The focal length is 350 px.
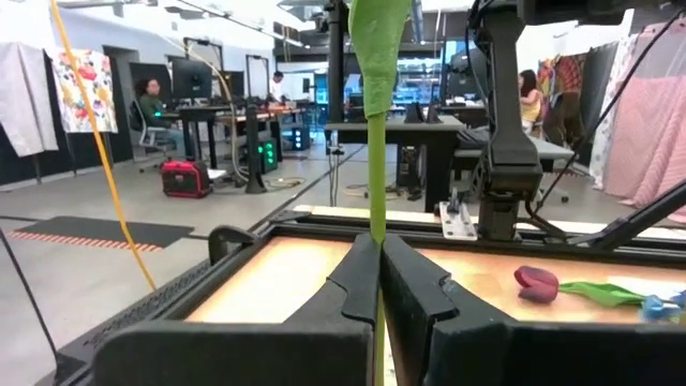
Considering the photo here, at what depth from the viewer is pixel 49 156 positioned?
453.8 cm

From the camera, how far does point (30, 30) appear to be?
4.339 m

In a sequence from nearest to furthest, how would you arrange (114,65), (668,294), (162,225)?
1. (668,294)
2. (162,225)
3. (114,65)

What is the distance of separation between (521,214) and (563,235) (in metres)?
0.078

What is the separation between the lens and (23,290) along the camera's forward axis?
6.946ft

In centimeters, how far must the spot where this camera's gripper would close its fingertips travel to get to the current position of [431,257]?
42.8

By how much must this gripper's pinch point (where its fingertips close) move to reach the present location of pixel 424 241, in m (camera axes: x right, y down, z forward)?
(0.115, 0.053, 0.440)

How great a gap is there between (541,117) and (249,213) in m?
3.029

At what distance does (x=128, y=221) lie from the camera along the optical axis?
10.429 ft

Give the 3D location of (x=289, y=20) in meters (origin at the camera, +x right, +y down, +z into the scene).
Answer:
(-0.834, -2.616, 5.154)

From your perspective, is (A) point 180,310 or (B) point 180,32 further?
(B) point 180,32

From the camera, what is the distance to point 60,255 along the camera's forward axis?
2504 mm

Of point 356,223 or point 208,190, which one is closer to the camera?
point 356,223

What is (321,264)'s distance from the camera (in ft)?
1.641

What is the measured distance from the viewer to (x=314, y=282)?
0.450 m

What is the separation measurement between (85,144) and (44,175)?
2.347 ft

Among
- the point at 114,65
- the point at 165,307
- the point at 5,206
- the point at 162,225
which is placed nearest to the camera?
the point at 165,307

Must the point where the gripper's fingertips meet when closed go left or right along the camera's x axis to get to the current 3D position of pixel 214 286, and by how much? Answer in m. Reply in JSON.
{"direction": "left", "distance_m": 0.172}

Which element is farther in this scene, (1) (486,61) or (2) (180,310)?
(1) (486,61)

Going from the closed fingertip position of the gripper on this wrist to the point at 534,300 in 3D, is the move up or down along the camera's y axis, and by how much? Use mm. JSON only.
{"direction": "down", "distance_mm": 103}

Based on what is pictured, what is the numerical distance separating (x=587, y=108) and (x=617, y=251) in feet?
16.268

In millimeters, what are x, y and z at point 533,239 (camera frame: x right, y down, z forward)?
(297, 69, 547)

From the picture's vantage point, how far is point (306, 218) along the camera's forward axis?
0.639 m

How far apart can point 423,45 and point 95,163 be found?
5.092m

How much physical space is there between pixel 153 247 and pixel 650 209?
2916mm

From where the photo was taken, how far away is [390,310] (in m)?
0.088

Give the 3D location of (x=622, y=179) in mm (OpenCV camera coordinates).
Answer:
(2925, -178, 3637)
